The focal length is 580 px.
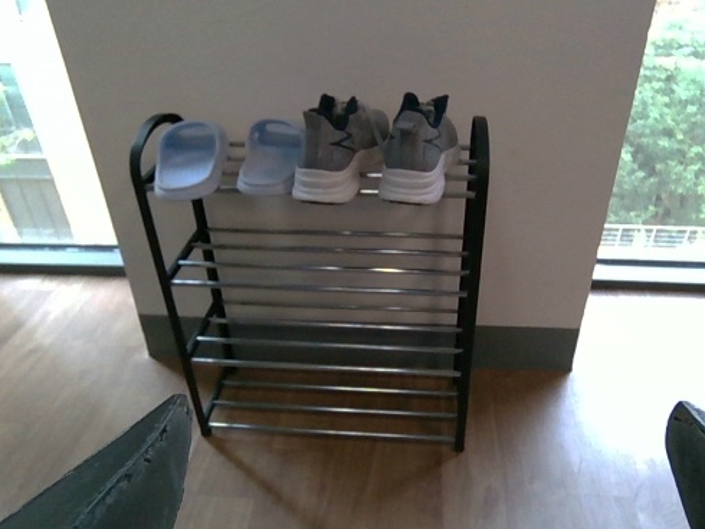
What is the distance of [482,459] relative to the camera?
3.257ft

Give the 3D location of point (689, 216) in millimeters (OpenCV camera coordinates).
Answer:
(852, -122, 1400)

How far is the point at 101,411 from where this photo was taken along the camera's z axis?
1.145 meters

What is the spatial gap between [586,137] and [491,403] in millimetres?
530

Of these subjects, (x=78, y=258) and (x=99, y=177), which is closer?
(x=99, y=177)

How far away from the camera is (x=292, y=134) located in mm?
840

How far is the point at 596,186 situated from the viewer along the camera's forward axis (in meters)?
0.955

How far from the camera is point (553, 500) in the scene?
913 mm

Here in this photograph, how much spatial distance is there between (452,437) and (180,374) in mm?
593

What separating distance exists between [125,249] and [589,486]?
960 mm

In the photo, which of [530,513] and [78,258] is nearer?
[530,513]

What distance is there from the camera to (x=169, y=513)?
91 millimetres

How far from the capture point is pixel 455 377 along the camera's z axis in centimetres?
115.7

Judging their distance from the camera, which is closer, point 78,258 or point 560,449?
point 560,449

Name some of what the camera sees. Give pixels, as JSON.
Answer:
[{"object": "shoe rack", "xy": [324, 292]}]

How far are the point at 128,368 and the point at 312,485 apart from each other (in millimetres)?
532

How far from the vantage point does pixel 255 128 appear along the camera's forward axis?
33.34 inches

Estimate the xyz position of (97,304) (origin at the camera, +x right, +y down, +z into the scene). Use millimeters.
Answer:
(-647, 102, 1482)
